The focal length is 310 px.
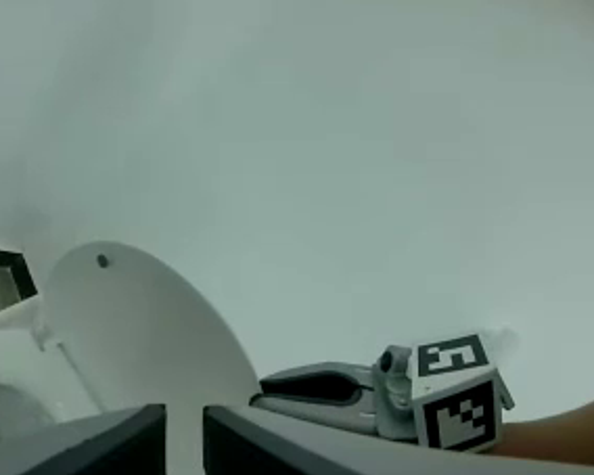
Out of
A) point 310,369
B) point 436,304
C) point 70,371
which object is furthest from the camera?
point 436,304

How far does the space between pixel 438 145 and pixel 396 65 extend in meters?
0.255

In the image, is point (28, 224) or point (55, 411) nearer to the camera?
point (55, 411)

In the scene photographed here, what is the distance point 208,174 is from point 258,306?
0.405 meters

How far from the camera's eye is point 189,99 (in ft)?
3.021

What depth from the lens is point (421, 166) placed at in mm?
847

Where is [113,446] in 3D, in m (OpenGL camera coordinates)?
(-0.044, -0.056, -0.062)

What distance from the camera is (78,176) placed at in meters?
0.885

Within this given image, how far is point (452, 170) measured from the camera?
32.84 inches

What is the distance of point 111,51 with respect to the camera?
653 millimetres

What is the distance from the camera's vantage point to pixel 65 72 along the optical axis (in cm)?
59.3

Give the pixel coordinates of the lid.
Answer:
[151, 329]

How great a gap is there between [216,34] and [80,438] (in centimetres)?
106.1

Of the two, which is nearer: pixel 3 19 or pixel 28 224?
pixel 3 19

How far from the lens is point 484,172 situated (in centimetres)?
82.2

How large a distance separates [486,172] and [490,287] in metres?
0.289

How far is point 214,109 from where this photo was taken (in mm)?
910

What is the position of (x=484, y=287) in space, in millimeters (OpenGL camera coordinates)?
(480, -119, -795)
